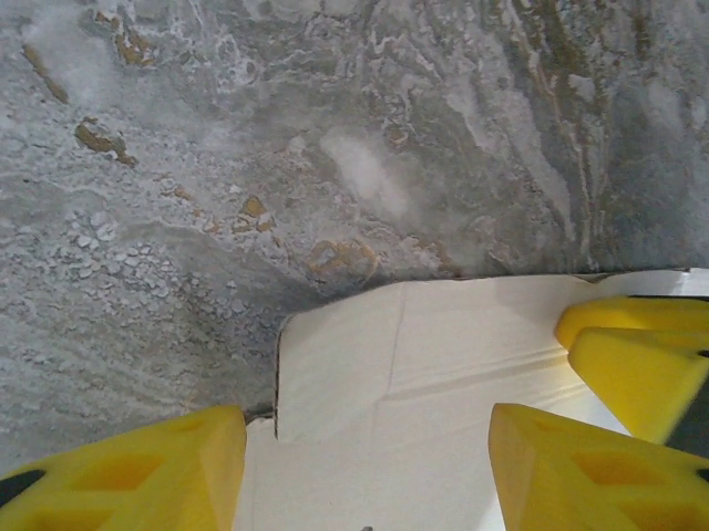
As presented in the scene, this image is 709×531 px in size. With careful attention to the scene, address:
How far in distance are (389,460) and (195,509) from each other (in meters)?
0.061

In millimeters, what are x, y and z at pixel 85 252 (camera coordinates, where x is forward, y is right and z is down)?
(90, -57, -3)

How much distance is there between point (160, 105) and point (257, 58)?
0.025 meters

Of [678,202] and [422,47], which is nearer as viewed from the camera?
[422,47]

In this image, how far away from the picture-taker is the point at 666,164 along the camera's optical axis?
0.201m

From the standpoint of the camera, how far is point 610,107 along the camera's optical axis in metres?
0.170

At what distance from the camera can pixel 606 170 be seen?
7.00 inches

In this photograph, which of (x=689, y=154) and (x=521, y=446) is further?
(x=689, y=154)

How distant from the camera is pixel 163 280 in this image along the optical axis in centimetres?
9.9

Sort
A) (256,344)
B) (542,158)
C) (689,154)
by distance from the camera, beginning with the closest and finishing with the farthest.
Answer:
(256,344)
(542,158)
(689,154)

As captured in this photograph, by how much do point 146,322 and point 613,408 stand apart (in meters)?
0.144

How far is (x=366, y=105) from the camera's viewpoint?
0.115 meters

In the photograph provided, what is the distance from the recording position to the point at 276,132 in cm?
10.5

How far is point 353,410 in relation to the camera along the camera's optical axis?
0.352 feet

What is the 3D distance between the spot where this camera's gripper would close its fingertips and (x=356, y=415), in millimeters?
16

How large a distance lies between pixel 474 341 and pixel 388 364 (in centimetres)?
3.1

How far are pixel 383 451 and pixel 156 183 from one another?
8.7 cm

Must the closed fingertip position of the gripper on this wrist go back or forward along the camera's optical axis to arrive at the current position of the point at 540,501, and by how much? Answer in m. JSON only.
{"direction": "back", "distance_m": 0.025}

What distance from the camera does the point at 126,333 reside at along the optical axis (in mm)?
97

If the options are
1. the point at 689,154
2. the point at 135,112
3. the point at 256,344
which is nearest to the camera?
the point at 135,112

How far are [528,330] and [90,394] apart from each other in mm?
122

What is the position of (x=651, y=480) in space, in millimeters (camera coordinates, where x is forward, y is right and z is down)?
(63, 43, 31)

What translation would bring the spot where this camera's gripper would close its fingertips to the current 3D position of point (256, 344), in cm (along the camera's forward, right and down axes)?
(2.1, -2.8, -1.4)

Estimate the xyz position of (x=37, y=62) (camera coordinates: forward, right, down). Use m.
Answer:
(0.079, -0.059, -0.037)

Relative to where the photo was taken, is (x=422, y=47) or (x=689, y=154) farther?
(x=689, y=154)

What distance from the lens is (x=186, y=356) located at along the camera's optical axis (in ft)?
0.345

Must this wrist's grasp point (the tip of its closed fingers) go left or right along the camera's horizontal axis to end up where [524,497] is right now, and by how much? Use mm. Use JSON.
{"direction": "right", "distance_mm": 27}
